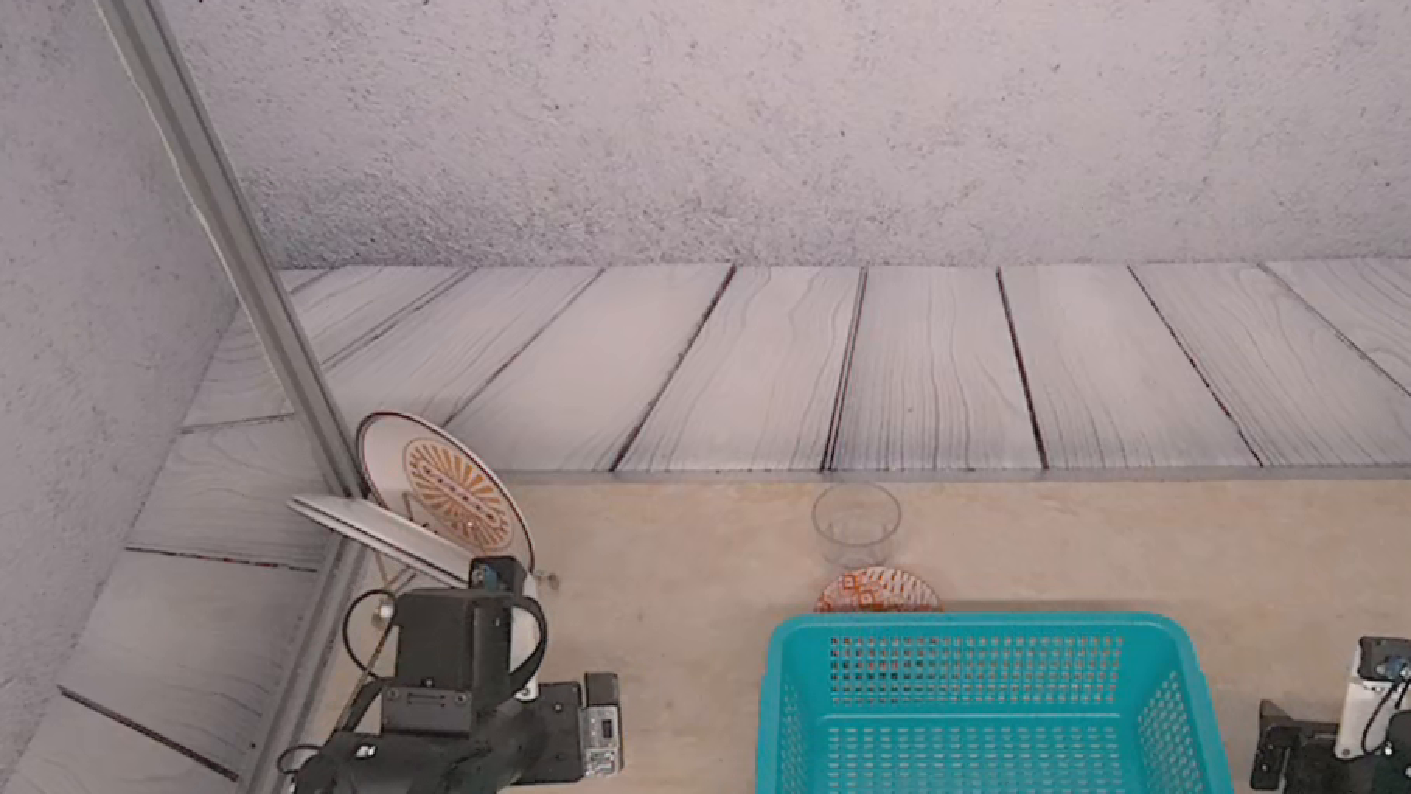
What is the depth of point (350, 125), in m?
0.971
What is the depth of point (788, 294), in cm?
110.1
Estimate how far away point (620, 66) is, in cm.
93.9
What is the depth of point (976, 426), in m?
1.227
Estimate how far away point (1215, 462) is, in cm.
126.5
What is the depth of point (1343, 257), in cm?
107.2
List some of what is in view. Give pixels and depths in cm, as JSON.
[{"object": "teal plastic basket", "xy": [934, 765], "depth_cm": 102.0}, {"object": "red patterned bowl", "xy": [858, 589], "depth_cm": 108.8}, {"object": "clear plastic cup", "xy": [855, 524], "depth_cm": 115.9}]
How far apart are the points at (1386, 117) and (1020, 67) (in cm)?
31.2
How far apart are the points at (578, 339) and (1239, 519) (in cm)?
68.6
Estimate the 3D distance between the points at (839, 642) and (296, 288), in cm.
60.3
